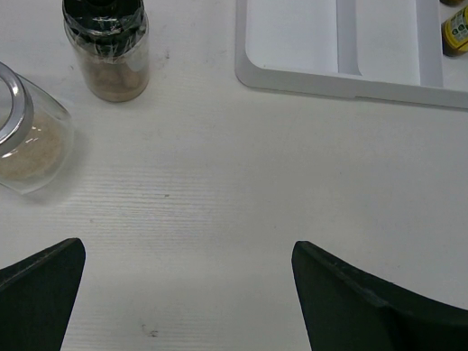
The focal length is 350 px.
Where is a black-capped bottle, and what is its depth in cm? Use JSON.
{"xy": [105, 49], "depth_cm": 25.4}
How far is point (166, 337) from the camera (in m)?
0.325
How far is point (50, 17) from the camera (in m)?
0.348
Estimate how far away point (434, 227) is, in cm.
38.2
